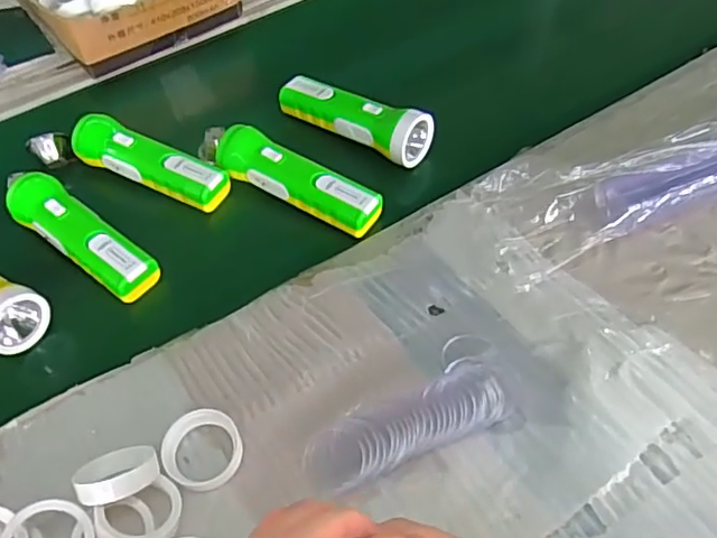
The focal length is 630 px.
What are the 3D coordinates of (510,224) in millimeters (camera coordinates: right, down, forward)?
(126, -37, 532)

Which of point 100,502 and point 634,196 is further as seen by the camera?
point 634,196

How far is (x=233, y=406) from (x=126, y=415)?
0.258ft

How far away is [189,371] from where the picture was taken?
1.529 feet

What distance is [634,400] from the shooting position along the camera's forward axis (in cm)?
45.3

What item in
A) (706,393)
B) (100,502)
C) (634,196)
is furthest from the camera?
(634,196)

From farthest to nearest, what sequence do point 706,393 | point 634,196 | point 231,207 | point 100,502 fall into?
point 231,207 > point 634,196 > point 706,393 > point 100,502

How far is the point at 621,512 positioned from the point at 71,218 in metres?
0.47

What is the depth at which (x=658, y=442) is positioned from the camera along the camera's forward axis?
43.5 centimetres

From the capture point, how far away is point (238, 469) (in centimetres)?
42.5

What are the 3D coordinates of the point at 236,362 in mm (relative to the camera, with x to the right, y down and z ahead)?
(-92, 71, 471)

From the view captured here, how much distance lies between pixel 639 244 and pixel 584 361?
0.12m

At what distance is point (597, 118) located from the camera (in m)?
0.60

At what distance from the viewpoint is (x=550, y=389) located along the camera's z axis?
459 mm

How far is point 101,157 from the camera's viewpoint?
572 mm

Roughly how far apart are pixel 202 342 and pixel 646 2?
93.2 cm

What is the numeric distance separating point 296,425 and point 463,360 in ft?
0.43

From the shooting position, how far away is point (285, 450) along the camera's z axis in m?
0.43

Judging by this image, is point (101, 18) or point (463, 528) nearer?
point (463, 528)

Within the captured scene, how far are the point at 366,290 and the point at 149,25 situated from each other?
1.231ft

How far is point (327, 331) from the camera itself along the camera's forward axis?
487 millimetres

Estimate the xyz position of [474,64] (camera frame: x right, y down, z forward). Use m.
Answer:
(0.177, -0.314, 0.980)

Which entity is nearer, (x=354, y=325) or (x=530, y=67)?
(x=354, y=325)
